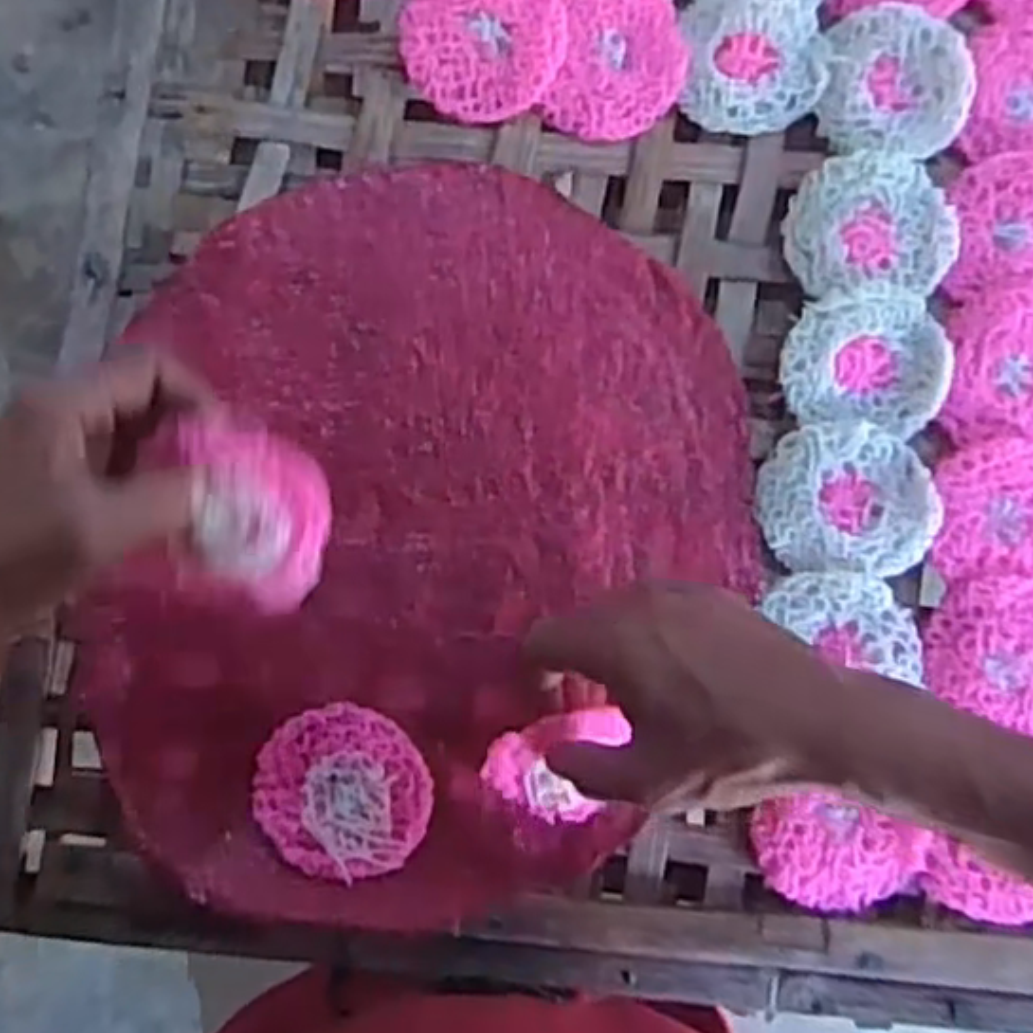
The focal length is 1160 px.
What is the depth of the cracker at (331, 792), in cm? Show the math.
Endpoints: (250, 794), (434, 794)
Physical size ≈ 8.4 cm
Size in the image = 434 - 250 = 184 px
Depth = focal length * physical size / size in the image = 1160 * 8.4 / 184 = 53.0 cm
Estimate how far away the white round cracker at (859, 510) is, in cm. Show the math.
Endpoints: (755, 503), (941, 503)
Physical size ≈ 8.7 cm
Size in the image = 941 - 755 = 186 px
Depth = focal length * physical size / size in the image = 1160 * 8.7 / 186 = 54.3 cm
